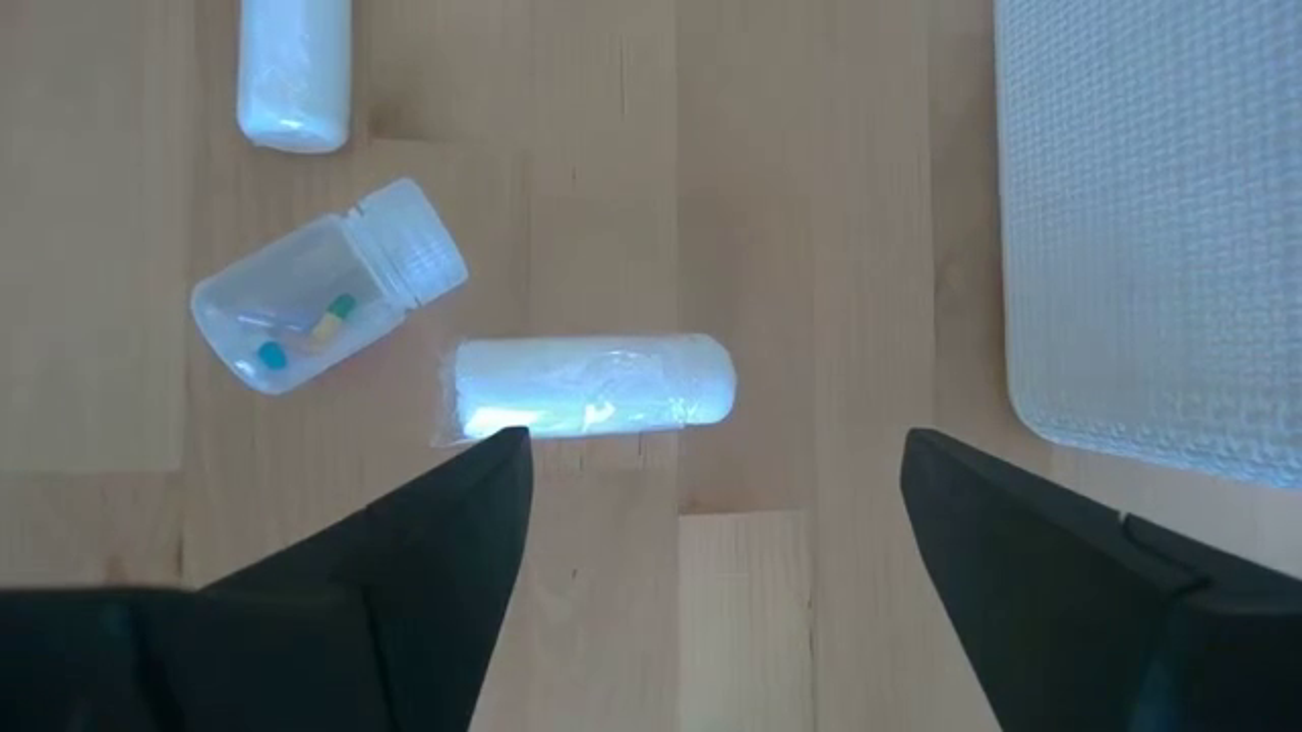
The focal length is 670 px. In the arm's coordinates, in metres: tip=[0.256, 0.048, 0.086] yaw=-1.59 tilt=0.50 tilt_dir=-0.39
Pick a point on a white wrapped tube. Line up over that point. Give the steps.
White wrapped tube: at (593, 387)
Going straight down, the gripper lands at: (622, 460)
Error right in the picture ~ -0.011 m
Error up in the picture ~ 0.021 m
Picture right, in the arm's axes = (cos(yaw), sin(yaw)) = (cos(-1.59), sin(-1.59)) = (-0.019, -1.000)
Picture up, in the arm's axes = (-sin(yaw), cos(yaw)) = (1.000, -0.019)
Move = error right * picture right + error up * picture up = -0.011 * (-0.019, -1.000) + 0.021 * (1.000, -0.019) = (0.021, 0.011) m
Goal = tip + move = (0.256, 0.048) + (0.021, 0.011) = (0.277, 0.059) m
Length of the move = sqrt(0.021**2 + 0.011**2) = 0.024 m
Already lined up (within 0.02 m)? 0.024 >= 0.02, so no
